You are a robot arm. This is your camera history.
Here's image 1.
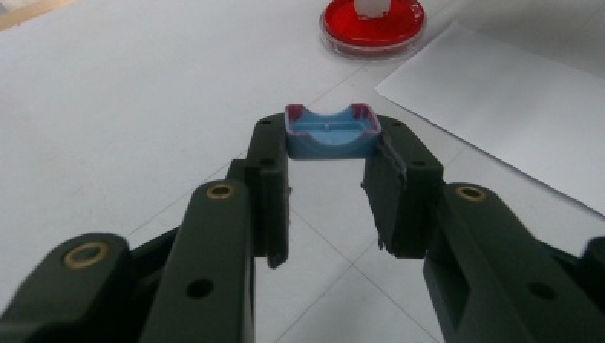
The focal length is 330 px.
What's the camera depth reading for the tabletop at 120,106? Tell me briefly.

About 22.8cm.

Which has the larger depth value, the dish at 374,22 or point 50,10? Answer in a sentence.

That's point 50,10.

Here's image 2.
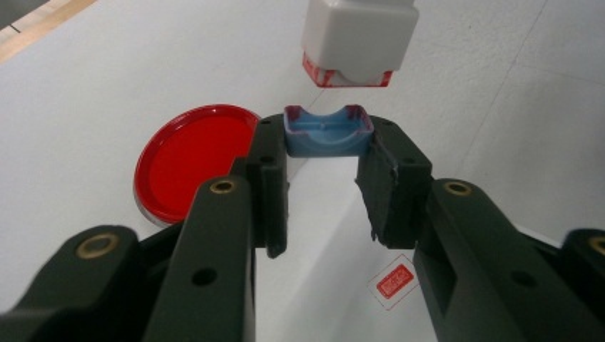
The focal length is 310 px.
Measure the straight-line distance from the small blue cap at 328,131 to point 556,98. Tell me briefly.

About 14.3cm.

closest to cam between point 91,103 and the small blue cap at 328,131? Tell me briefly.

the small blue cap at 328,131

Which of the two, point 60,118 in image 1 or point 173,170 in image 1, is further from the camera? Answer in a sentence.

Point 60,118 in image 1 is deeper.

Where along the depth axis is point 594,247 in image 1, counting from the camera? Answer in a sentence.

It's 6.5cm away.

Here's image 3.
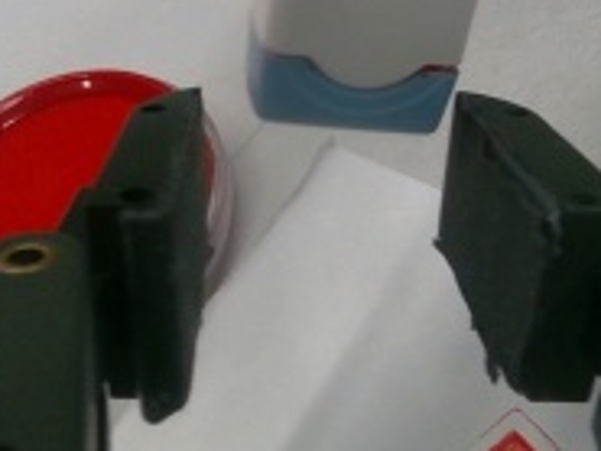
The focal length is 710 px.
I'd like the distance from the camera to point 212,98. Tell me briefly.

Close to 19.0cm.

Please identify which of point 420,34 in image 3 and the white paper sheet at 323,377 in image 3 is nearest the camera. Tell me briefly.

Point 420,34 in image 3, by the look of it.

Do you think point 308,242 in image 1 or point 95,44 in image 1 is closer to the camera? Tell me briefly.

Point 308,242 in image 1, by the look of it.

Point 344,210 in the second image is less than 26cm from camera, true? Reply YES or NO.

YES.

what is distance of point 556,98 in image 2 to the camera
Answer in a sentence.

It's roughly 16.4cm from the lens.

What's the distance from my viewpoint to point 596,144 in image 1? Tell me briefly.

Approximately 17.7cm.

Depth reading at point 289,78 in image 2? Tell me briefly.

Approximately 20.7cm.

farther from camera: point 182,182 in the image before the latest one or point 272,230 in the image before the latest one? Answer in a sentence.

It's point 182,182 in the image before the latest one.

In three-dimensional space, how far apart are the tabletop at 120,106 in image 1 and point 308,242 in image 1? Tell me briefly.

~16.7cm

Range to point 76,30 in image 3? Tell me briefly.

21.6cm from the camera.

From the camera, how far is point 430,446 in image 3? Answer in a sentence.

It's roughly 13.1cm from the lens.

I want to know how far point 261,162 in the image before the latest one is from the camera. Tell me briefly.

Roughly 8.4cm.

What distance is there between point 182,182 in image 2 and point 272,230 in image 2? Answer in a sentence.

They're about 9.1cm apart.

